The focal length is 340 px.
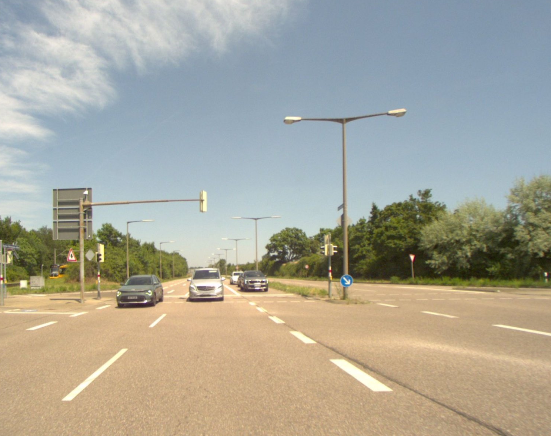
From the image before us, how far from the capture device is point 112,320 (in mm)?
10911

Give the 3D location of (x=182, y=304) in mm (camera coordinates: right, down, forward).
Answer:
(-4909, 4472, 16689)

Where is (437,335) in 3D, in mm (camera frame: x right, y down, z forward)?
(3731, 2819, 8532)

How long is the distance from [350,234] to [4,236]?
6307 centimetres

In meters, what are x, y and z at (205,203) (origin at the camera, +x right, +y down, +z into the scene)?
(-3.78, -0.76, 17.72)

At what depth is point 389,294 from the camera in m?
20.7

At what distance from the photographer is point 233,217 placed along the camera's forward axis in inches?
1833

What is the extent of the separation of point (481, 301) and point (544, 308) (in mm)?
2722

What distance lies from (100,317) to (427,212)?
36432 mm

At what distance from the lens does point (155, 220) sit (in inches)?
1703

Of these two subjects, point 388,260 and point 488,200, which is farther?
point 388,260

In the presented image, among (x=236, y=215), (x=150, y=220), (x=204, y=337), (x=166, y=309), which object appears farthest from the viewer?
(x=236, y=215)

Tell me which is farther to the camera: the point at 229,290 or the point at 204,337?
the point at 229,290

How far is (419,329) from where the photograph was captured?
9182mm

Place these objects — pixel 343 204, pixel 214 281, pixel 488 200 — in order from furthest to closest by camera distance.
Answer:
1. pixel 488 200
2. pixel 214 281
3. pixel 343 204

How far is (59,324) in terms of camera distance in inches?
404

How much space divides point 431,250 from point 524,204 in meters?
7.80

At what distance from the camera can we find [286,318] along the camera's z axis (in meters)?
11.2

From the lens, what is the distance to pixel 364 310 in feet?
43.2

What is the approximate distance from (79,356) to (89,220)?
14040mm

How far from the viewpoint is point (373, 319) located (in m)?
11.0

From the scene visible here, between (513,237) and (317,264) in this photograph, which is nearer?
(513,237)

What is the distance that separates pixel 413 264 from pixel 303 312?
31.4 m
